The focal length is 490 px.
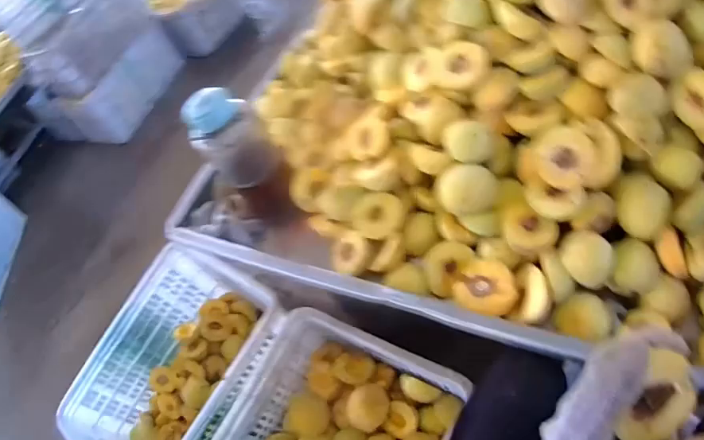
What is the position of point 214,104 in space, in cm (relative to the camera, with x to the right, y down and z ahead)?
(-18.9, -15.9, 64.5)

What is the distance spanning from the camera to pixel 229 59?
204.2 cm

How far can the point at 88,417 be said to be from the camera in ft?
3.077

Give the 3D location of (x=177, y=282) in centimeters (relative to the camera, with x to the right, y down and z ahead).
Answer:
(-40.7, 14.8, 109.1)

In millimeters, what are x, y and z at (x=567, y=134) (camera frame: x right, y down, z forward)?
(247, -95, 517)

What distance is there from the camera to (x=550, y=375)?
474 mm

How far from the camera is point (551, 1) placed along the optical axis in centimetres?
54.4

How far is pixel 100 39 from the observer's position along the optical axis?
1.783 meters

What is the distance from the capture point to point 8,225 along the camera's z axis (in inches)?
68.14

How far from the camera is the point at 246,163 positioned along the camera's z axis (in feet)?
2.278

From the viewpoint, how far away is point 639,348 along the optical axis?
0.904ft

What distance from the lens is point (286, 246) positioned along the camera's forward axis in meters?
0.789
